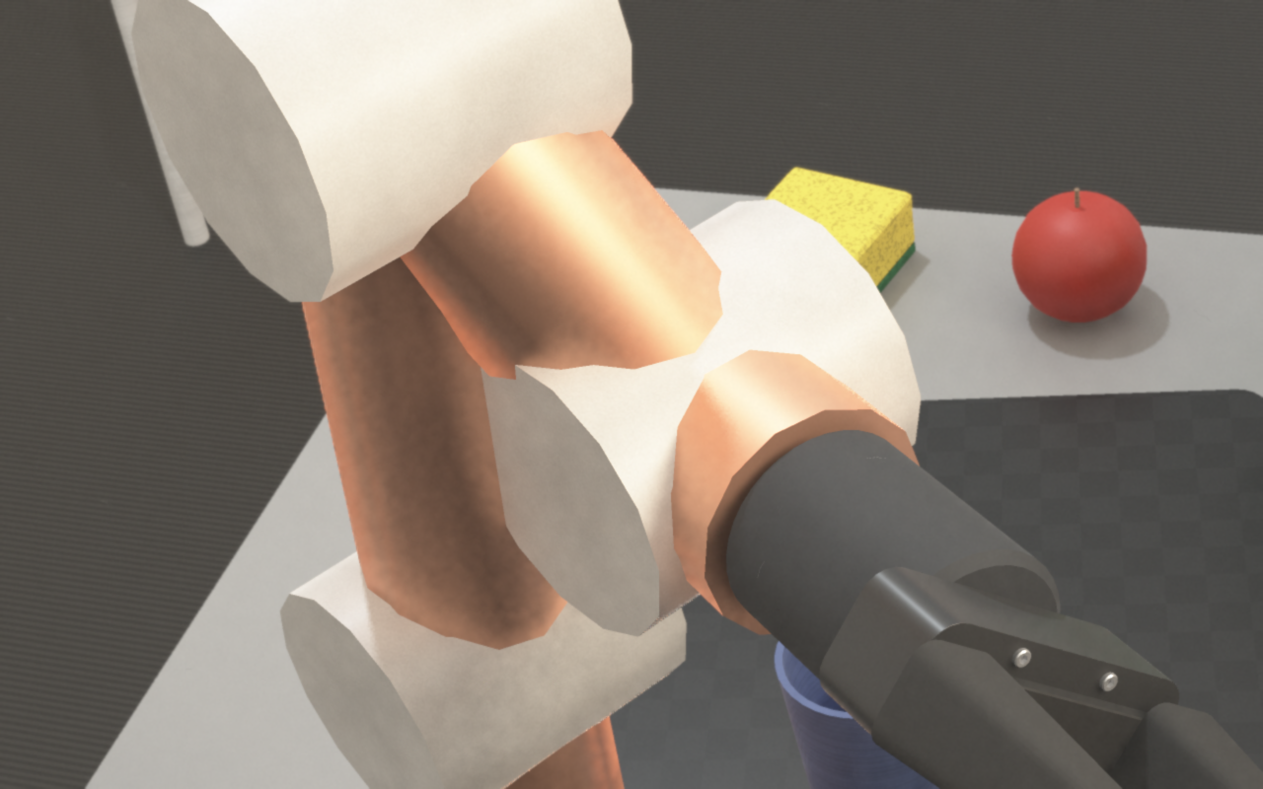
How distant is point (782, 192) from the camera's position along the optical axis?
4.350ft

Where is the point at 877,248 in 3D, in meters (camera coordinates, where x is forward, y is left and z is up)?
(1.290, -0.126, 0.075)

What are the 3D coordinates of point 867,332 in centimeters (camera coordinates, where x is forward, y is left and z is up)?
(74.0, -6.9, 1.8)

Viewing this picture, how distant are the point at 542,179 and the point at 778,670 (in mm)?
326

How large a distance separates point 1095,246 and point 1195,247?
0.329 ft

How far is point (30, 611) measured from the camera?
240.1cm

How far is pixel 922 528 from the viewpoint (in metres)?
0.65

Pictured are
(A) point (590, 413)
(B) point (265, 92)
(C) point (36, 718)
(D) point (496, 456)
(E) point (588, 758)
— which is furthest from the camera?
(C) point (36, 718)

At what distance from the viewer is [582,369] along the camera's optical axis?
71.2 cm

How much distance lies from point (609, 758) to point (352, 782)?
0.757 ft

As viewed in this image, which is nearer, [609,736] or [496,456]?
[496,456]

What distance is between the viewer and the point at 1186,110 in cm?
278.4

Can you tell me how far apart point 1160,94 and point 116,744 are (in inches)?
76.37

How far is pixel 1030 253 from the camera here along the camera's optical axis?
1.24 metres

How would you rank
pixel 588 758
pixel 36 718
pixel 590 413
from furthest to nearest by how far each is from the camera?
pixel 36 718 > pixel 588 758 > pixel 590 413

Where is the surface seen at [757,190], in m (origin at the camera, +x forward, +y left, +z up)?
(2.779, -0.138, 0.224)

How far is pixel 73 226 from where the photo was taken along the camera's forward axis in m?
2.92

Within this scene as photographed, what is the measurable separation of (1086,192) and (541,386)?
0.60 m

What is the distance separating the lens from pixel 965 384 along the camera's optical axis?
48.87 inches

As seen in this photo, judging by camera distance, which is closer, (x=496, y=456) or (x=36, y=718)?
(x=496, y=456)

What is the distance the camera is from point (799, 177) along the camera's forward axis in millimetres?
1335

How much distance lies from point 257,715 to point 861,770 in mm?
308

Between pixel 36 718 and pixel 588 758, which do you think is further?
pixel 36 718
